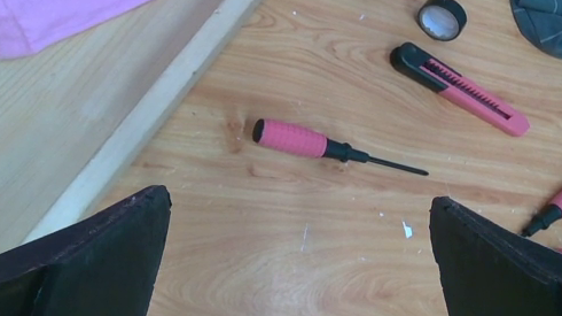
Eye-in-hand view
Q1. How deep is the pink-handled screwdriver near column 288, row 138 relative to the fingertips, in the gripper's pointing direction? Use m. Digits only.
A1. 0.137

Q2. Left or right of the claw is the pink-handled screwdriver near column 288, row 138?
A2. left

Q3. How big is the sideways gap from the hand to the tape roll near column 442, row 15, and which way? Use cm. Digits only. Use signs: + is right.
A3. 12.2

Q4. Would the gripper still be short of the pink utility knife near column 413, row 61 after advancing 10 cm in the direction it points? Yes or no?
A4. Yes

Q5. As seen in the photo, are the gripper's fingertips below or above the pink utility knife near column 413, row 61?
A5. Below

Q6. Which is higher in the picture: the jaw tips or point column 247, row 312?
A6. The jaw tips

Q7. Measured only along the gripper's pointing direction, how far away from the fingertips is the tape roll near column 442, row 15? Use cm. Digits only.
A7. 26.7

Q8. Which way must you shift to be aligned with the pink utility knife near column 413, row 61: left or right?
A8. right

